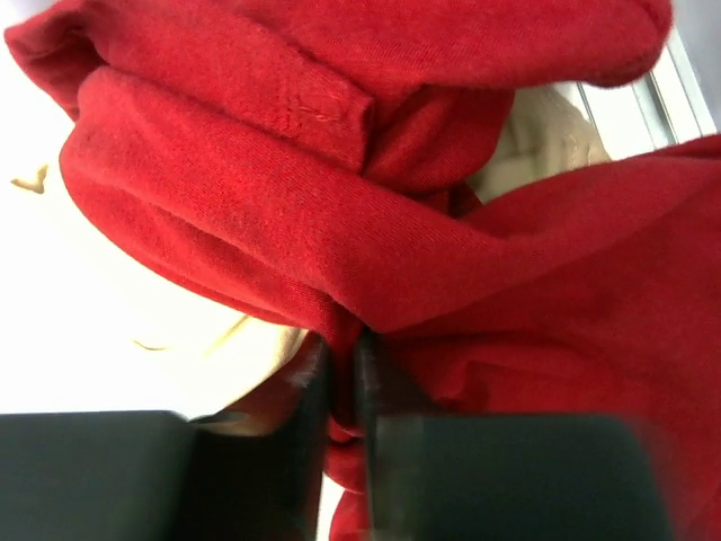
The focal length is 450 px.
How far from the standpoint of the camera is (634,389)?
5.44 inches

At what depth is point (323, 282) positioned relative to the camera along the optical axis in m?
0.114

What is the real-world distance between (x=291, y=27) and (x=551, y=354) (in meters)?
0.122

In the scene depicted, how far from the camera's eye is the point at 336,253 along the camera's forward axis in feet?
0.367

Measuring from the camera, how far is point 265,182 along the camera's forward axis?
11.7 cm

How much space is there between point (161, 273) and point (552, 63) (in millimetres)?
134

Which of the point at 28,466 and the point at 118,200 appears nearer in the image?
the point at 28,466

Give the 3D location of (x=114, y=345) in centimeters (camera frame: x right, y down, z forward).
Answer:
(-15.0, 4.3, 26.6)

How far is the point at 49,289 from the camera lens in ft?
0.927

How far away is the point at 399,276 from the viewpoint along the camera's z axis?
0.115 meters

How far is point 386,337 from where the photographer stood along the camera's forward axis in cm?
12.6

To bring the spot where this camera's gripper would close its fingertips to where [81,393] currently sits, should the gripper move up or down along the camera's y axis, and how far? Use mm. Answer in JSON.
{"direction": "down", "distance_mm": 55}

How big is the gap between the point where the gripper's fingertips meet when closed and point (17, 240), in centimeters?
26.8

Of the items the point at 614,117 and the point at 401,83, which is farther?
the point at 614,117

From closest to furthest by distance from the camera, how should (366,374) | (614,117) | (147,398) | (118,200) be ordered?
(366,374) → (118,200) → (614,117) → (147,398)

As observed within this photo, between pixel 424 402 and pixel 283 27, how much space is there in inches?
4.21

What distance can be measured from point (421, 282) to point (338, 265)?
22mm

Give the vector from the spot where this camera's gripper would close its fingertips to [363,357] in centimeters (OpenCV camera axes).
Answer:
(0.5, 0.1, -4.1)

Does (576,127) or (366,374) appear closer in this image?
(366,374)

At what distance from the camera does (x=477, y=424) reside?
1.29 inches

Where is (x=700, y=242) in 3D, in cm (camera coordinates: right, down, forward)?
(10.6, -1.0, 13.8)

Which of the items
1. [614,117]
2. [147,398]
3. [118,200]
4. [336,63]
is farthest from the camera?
[147,398]

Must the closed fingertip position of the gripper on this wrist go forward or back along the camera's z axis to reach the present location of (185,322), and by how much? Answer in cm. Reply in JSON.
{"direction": "forward", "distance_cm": 3.8}

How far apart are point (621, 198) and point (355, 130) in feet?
0.265

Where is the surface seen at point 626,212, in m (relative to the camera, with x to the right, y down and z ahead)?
(0.077, -0.018, 0.129)

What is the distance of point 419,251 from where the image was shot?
0.114 m

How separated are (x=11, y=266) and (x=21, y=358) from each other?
0.062m
